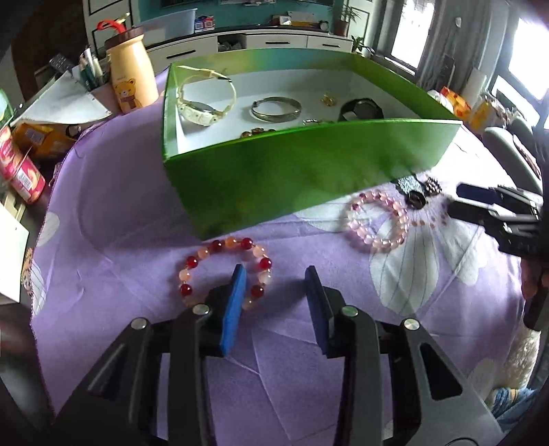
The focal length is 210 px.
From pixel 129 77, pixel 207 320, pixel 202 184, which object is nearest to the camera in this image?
pixel 207 320

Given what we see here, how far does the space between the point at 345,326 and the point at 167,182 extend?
0.17 meters

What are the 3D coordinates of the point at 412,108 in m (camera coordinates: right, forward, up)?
(0.177, 0.202, 0.139)

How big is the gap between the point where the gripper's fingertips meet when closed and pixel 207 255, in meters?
0.04

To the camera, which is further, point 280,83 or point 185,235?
point 280,83

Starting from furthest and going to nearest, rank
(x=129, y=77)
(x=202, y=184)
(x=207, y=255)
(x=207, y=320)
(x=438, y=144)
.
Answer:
(x=129, y=77)
(x=438, y=144)
(x=207, y=255)
(x=202, y=184)
(x=207, y=320)

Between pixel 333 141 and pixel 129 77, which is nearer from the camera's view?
pixel 333 141

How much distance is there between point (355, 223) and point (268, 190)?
0.241 feet

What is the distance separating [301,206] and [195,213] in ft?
0.24

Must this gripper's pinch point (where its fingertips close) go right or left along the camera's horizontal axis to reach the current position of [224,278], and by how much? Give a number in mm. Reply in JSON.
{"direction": "left", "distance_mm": 31}

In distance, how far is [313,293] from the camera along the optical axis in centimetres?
9.5

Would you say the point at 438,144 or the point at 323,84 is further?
the point at 323,84

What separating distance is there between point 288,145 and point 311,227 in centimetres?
6.9

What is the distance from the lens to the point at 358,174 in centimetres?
14.5

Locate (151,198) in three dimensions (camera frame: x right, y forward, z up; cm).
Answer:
(-10.3, 15.6, 1.6)

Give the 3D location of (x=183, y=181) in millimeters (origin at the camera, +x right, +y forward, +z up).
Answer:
(-42, 89, 17)

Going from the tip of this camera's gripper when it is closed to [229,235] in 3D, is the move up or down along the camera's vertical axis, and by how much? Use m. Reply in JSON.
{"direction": "up", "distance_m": 0.023}

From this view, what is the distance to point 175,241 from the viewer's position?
5.36 inches

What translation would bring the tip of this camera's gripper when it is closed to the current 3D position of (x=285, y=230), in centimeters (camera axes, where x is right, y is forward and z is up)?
(0.8, 1.6, 2.6)

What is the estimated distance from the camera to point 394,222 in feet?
0.51

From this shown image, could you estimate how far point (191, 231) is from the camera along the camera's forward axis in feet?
0.47

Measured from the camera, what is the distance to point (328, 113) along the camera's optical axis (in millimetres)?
240

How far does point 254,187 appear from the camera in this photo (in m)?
0.11

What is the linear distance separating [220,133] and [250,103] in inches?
3.02

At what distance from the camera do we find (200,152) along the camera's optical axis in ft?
0.27

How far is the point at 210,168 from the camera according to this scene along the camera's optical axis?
0.09 m

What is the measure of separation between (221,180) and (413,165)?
185 millimetres
